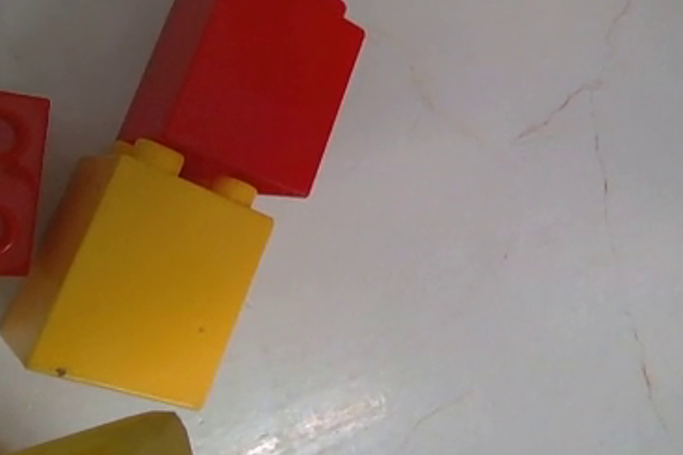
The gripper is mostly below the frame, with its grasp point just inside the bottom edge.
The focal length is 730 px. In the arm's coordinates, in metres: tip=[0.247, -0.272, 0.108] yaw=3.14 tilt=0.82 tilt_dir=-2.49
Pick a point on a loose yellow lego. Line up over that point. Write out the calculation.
Loose yellow lego: pixel (140, 275)
Spot straight below the gripper: (187, 341)
Offset right in the image ~ -0.020 m
Offset up in the image ~ 0.019 m
Image right, in the arm's axes = (cos(yaw), sin(yaw)) = (cos(3.14), sin(3.14)) = (-1.000, 0.002)
Image up, in the arm's axes = (-sin(yaw), cos(yaw)) = (-0.002, -1.000)
Move = offset right * image right + offset up * image up = -0.020 * (-1.000, 0.002) + 0.019 * (-0.002, -1.000) = (0.020, -0.019) m
New position = tip + move = (0.247, -0.272) + (0.020, -0.019) = (0.267, -0.291) m
Distance to move = sqrt(0.020**2 + (-0.019)**2) = 0.028 m
Already lined up (within 0.02 m)? 0.028 >= 0.02, so no
